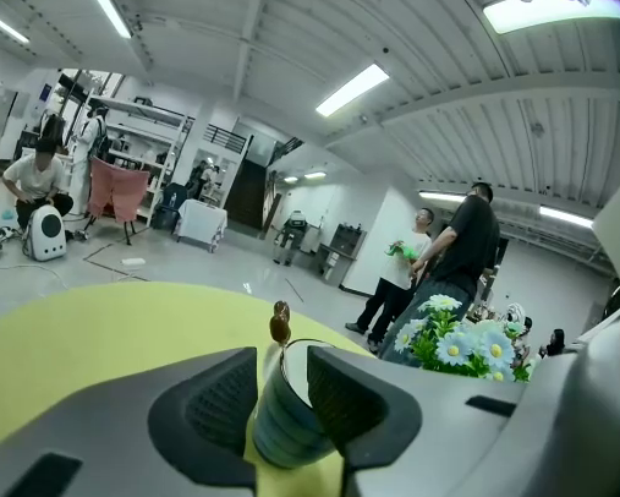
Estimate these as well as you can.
(1) Calculate the distance from the spot at 209,256 to the spot at 289,284. Use centimetres.
Solution: 134 centimetres
(2) Which sits in front relative to the camera, the spot at 188,216 or the spot at 151,362?
Solution: the spot at 151,362
(3) If you measured from the camera, would the spot at 246,252 or the spot at 209,256 be closer?
Solution: the spot at 209,256
(4) Where along the depth axis is the spot at 426,127, counting from the camera? Use centimetres.
Solution: 241 centimetres
(5) Find out if the spot at 182,227 is farther than 110 centimetres from the camera
Solution: yes
(6) The spot at 182,227 from the spot at 188,216, distance? Use centimetres.
Solution: 19 centimetres
(7) Camera-to-spot at 289,284 range? Use centimetres.
Solution: 295 centimetres
(8) From the spot at 246,252, how far is the spot at 426,127? Use centimetres.
Solution: 386 centimetres
